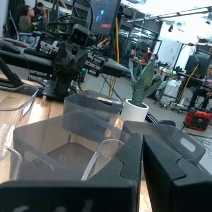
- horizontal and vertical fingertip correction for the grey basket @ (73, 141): Left: 5.6 inches and down: 7.7 inches
